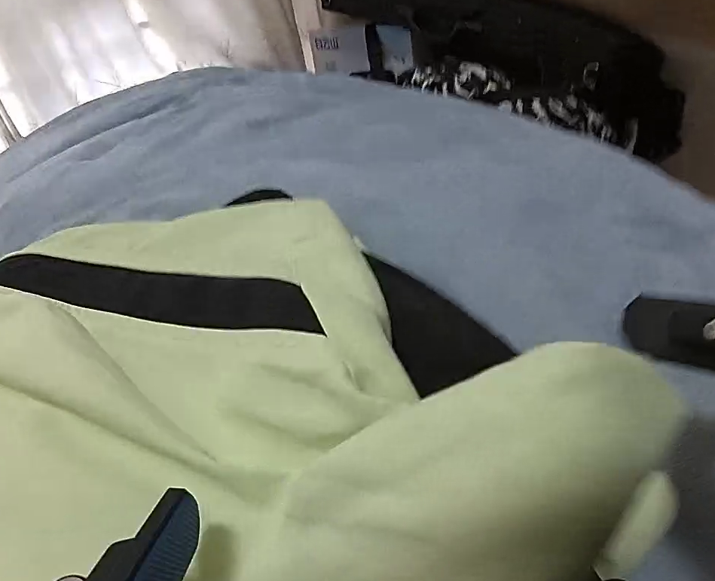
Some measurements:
How far into the scene is point (309, 402), counting from the camera? [centimeters] Just the number.
=> 14.6
Locate the light-green jacket with one point. Answer 'skip' if you can't see it.
=> (116, 408)
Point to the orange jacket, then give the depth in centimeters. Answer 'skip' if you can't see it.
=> skip
At which pixel can you see a blue bed, and how far away, in centimeters? Answer 'skip' if you can't see it.
=> (493, 190), 32.3 cm
